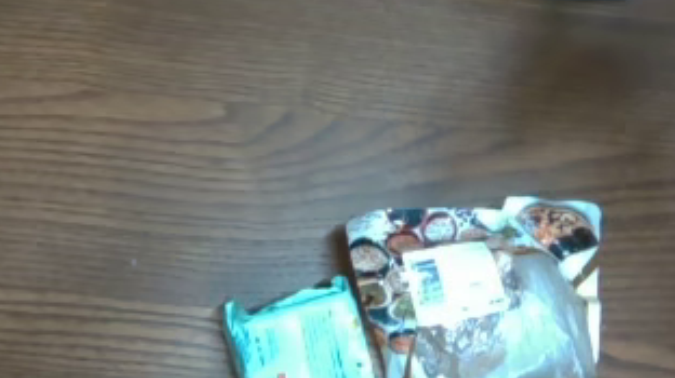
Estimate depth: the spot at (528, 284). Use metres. roughly 0.393 m
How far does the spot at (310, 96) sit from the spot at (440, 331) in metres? roughly 0.159 m
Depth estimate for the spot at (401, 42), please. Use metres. roughly 0.456 m
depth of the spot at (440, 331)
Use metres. roughly 0.379 m
